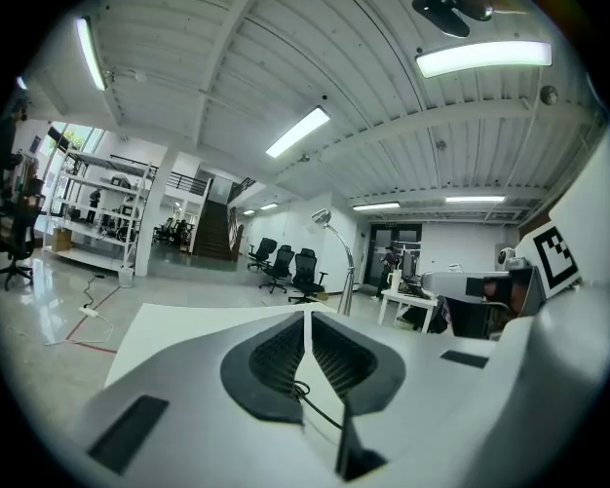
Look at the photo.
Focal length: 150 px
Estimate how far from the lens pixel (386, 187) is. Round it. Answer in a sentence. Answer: The distance between the lens and pixel (386, 187) is 3.0 metres.
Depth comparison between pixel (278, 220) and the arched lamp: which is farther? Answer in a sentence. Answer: Comparing pixel (278, 220) with the arched lamp, the object at greater depth is pixel (278, 220).
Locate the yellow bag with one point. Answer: There isn't a yellow bag in this view.
